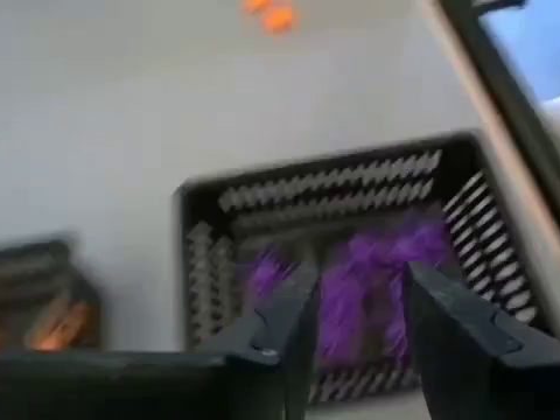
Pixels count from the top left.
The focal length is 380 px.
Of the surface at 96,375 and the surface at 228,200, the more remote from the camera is the surface at 228,200.
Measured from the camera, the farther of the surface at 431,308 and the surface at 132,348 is the surface at 132,348.
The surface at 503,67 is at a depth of 264 millimeters.
